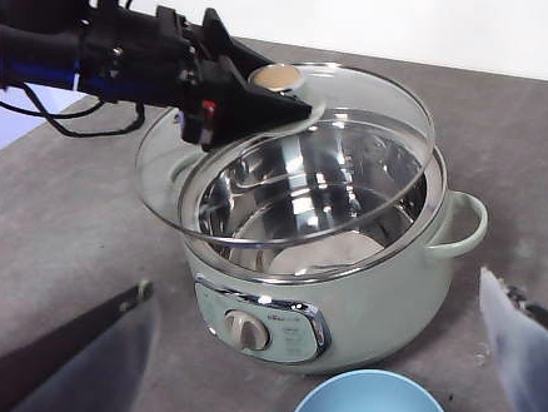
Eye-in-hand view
Operator: Quick one: depth of the spot at pixel [310, 314]? Measure in millimeters. No need to be exact. Leave out the unit.
Robot: 411
Operator: Need the closer of the spot at pixel [298, 358] and the spot at pixel [199, 1] to the camera.
Robot: spot at pixel [298, 358]
Operator: Looking at this photo, what's the depth of the spot at pixel [273, 237]? Measure in millimeters. No need to be exact. Leave out the unit.
Robot: 568
Operator: Order the spot at pixel [36, 130] and the spot at pixel [126, 249] by distance to the camera: which is closest?
Robot: spot at pixel [126, 249]
Operator: How far back from the lens is the spot at pixel [177, 39]? Measure in millimeters. No need to be exact. Leave out the unit.
Robot: 385
Operator: Straight-line distance, the spot at pixel [298, 358] to the spot at pixel [273, 237]? Measure in millimeters. No need to be exact. Leave out the unit.
Robot: 154
